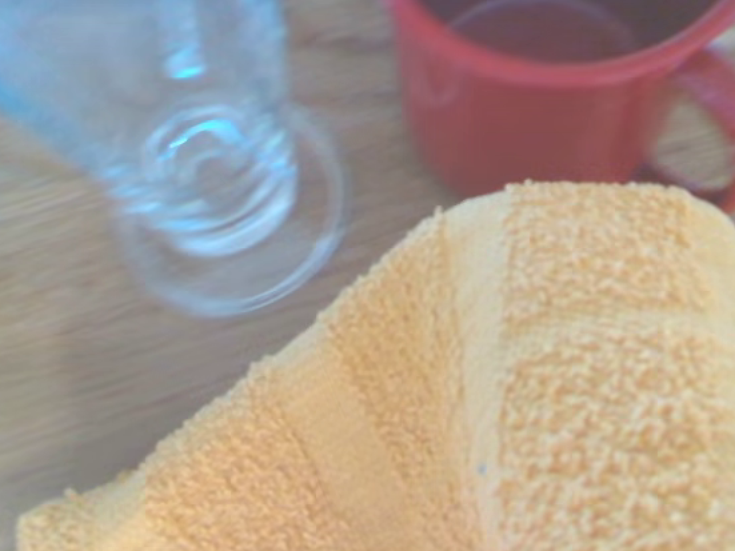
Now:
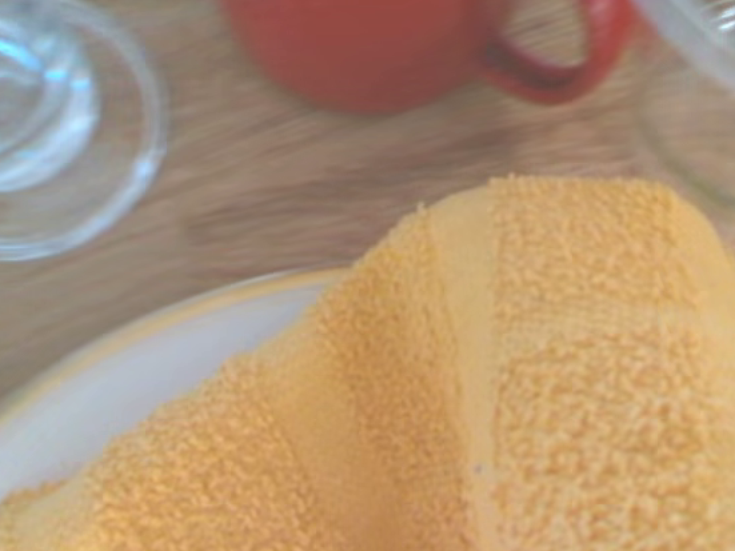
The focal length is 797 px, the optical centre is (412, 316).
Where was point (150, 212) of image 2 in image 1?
[326, 283]
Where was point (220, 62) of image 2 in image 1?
[398, 160]
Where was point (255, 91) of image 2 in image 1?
[425, 187]
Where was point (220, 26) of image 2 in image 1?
[400, 130]
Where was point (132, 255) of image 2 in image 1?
[308, 318]
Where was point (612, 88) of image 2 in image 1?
out of view
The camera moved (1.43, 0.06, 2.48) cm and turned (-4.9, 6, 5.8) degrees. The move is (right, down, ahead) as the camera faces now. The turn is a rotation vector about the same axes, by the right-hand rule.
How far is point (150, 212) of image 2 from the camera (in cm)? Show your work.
In image 1: (326, 283)
Lens distortion: small
Corrected for the turn = (326, 283) rotated by (4.9, -6, -5.8) degrees = (233, 227)
Parallax in x = 233 - 150 = 83 px
Pixels from centre = 233 - 412 = -179 px
Depth = (focal length * move right - pixels from centre * move ahead) / parallax = (797 * 1.43 - (-179) * 2.48) / 83 = (1139.71 - (-443.92)) / 83 = 1583.63 / 83 = 19.1 cm
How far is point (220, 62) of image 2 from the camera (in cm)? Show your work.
In image 1: (398, 160)
Lens distortion: small
Corrected for the turn = (398, 160) rotated by (4.9, -6, -5.8) degrees = (293, 93)
Parallax in x = 293 - 220 = 73 px
Pixels from centre = 293 - 412 = -119 px
Depth = (focal length * move right - pixels from centre * move ahead) / parallax = (797 * 1.43 - (-119) * 2.48) / 73 = (1139.71 - (-295.12)) / 73 = 1434.83 / 73 = 19.7 cm
